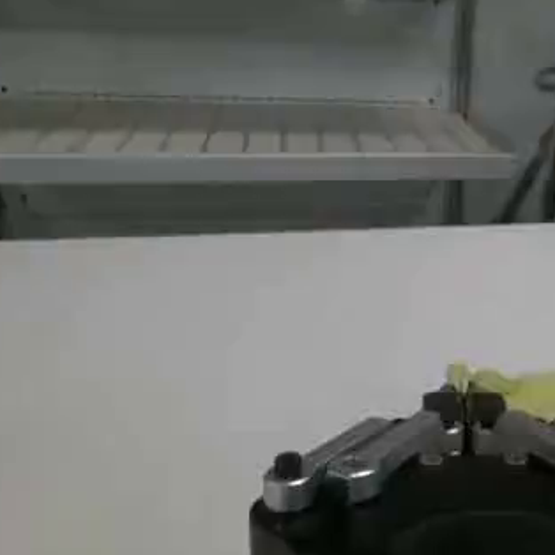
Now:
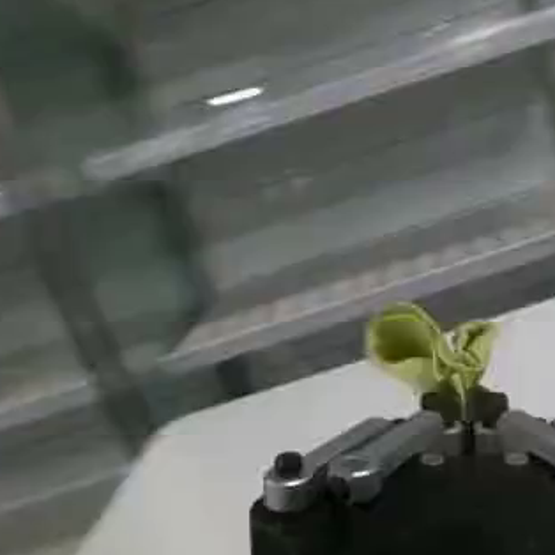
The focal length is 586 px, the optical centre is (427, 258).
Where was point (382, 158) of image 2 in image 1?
[248, 1]
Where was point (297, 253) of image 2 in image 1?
[105, 81]
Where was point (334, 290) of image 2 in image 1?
[138, 140]
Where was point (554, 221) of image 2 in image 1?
[426, 143]
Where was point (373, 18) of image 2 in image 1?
out of view
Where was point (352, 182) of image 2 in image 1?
[201, 17]
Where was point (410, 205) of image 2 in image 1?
[267, 72]
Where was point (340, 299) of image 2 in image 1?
[140, 153]
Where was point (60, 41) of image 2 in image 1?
out of view
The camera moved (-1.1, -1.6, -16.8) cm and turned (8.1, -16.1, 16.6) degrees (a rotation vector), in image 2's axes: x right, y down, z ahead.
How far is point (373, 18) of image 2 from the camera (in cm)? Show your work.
Match in image 1: out of view, so can't triangulate
Depth by eye ≈ 131.5 cm
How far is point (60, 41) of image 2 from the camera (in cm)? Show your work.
Match in image 1: out of view, so can't triangulate
Depth by eye ≈ 109.1 cm
